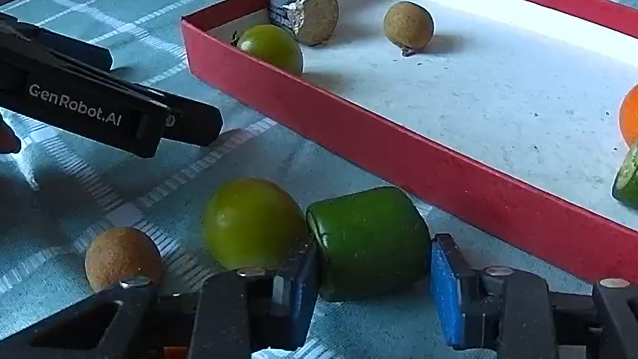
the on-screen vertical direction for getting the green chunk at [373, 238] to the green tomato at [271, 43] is up
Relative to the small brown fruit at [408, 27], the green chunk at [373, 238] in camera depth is closer.
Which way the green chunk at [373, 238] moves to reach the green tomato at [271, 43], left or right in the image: left.
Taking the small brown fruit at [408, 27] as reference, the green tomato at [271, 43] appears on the left side in the photo.
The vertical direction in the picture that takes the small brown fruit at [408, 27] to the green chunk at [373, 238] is down.
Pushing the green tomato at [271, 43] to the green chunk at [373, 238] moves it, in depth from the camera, closer
